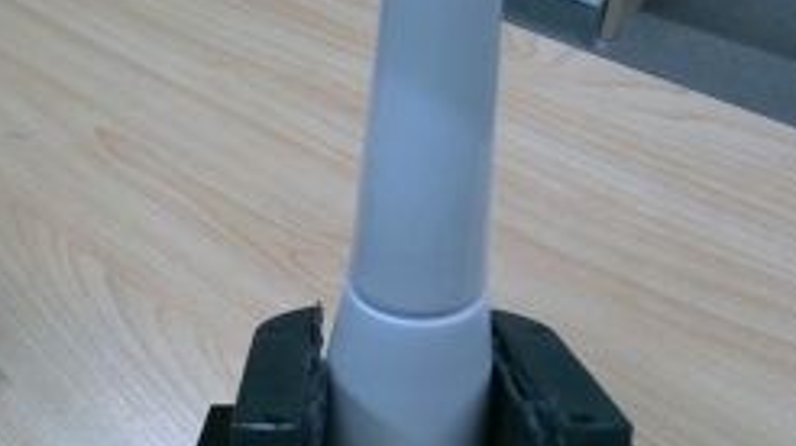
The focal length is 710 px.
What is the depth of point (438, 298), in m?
0.082
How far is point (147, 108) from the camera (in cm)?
33.5
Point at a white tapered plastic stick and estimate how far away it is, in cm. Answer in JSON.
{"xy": [409, 353], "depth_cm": 8.4}
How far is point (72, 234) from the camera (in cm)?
28.9
